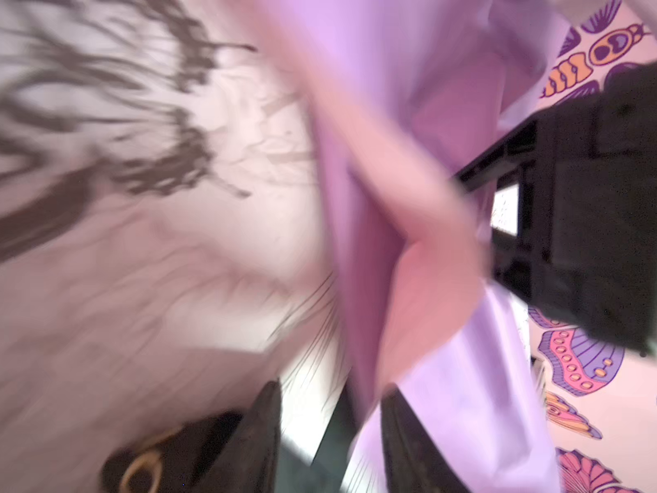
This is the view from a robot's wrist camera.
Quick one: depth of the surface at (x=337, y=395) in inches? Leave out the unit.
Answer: 5.1
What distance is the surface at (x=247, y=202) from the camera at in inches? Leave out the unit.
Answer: 3.7
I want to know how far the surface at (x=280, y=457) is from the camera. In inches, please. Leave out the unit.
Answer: 4.3
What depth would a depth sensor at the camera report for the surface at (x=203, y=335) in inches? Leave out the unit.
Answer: 3.4
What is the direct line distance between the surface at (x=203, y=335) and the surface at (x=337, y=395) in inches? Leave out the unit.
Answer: 2.8
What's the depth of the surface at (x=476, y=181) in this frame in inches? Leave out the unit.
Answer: 5.2
